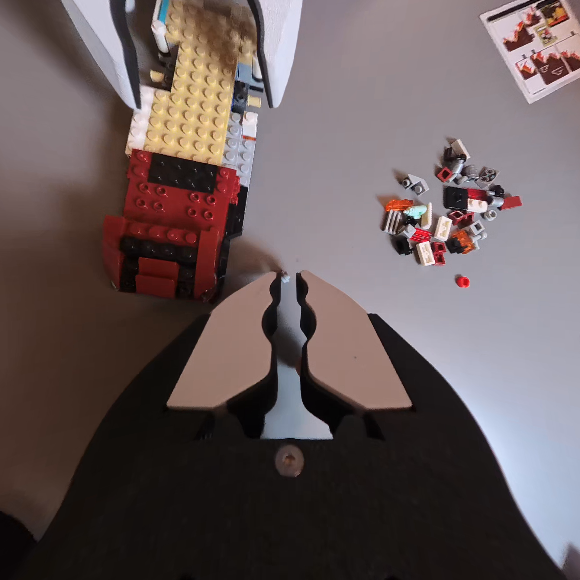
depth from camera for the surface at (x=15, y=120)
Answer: The scene depth at the surface at (x=15, y=120) is 13.8 centimetres.
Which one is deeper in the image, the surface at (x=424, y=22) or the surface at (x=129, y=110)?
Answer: In terms of distance to the camera, between the surface at (x=129, y=110) and the surface at (x=424, y=22) the larger belongs to the surface at (x=424, y=22).
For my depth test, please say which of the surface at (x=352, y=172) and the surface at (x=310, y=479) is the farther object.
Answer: Of the surface at (x=352, y=172) and the surface at (x=310, y=479), the one farther from the camera is the surface at (x=352, y=172).
